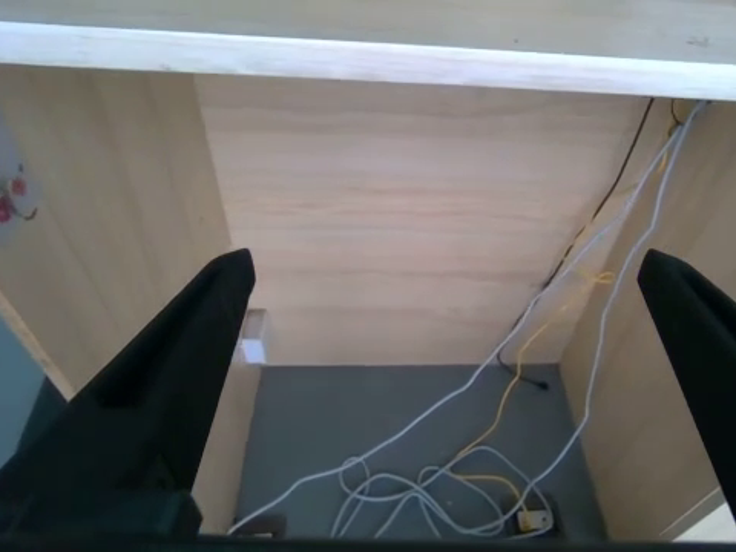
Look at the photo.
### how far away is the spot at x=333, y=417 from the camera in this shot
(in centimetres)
The camera is 113.4 centimetres from the spot at x=333, y=417.

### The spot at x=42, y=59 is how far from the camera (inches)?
10.4 inches, roughly.

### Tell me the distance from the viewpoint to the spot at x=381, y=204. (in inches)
35.5 inches or so.

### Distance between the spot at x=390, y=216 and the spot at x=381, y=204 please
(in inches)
Around 1.3 inches, point to point.

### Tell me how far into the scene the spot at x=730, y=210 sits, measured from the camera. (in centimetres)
The depth is 66.1 centimetres.

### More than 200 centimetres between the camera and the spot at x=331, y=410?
no

